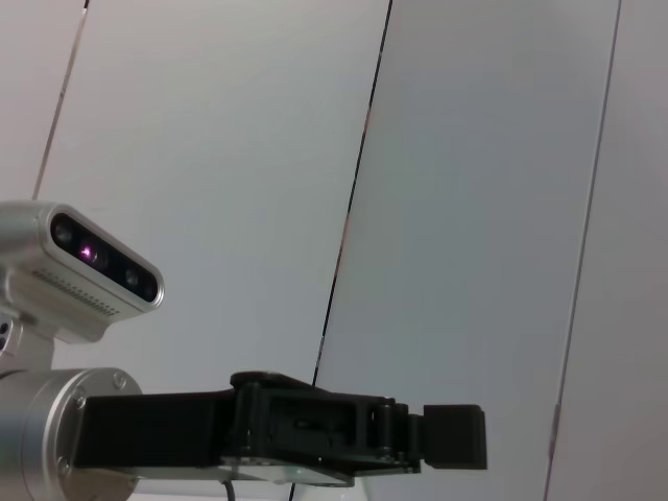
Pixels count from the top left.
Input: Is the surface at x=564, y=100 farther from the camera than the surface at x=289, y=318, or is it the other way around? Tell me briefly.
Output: The surface at x=289, y=318 is deeper.
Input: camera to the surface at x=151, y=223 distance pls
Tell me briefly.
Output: Estimated at 78.8 centimetres.
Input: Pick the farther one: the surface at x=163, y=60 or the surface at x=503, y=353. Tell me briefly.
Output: The surface at x=163, y=60 is the farther one.
